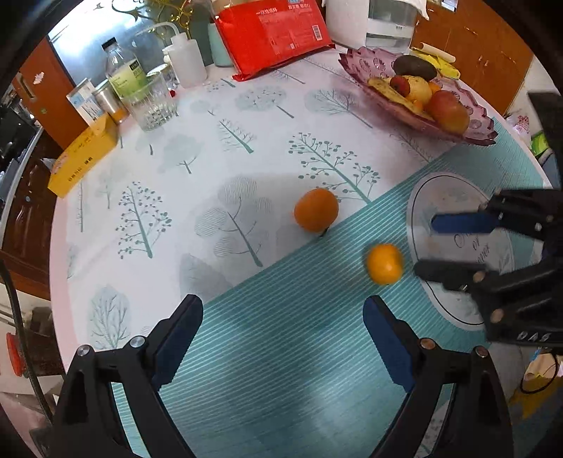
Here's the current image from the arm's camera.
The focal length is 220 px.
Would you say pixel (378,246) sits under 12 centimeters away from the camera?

No.

